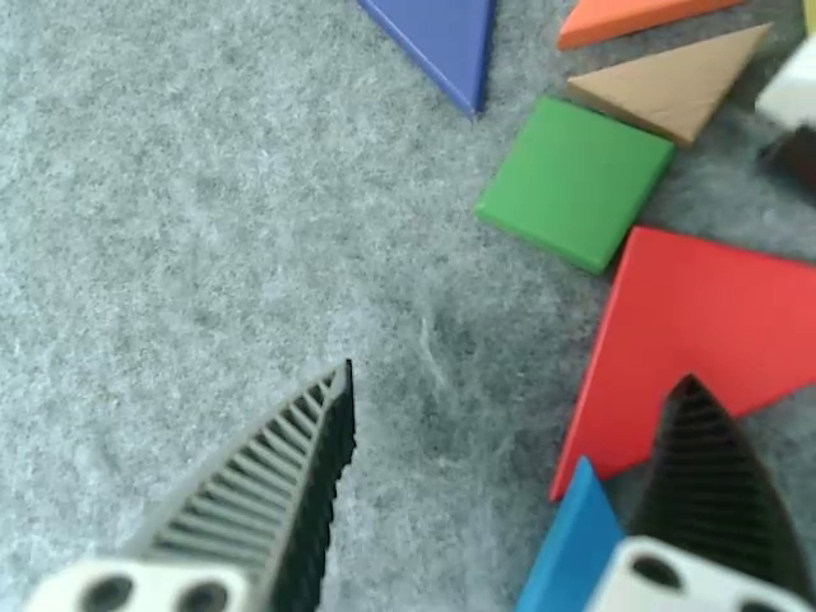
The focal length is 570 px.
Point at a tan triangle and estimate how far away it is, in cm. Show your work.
Location: (667, 92)
Edges: (668, 51), (693, 141)
Span in pixels = sqrt((693 - 668)^2 + (141 - 51)^2) = 93 px
Real span ≈ 2.4 cm
Depth = focal length * real span / span in pixels = 570 * 2.4 / 93 = 14.7 cm
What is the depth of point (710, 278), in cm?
12.9
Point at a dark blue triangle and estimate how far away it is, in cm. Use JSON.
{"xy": [443, 32], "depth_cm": 15.7}
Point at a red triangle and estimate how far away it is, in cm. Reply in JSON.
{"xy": [715, 311], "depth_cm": 12.8}
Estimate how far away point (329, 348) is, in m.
0.159
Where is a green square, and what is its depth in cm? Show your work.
Location: (579, 172)
Edges: (542, 245), (605, 117)
Span in pixels = sqrt((605 - 542)^2 + (245 - 117)^2) = 143 px
Real span ≈ 3.5 cm
Depth = focal length * real span / span in pixels = 570 * 3.5 / 143 = 14.0 cm
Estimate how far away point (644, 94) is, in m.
0.142
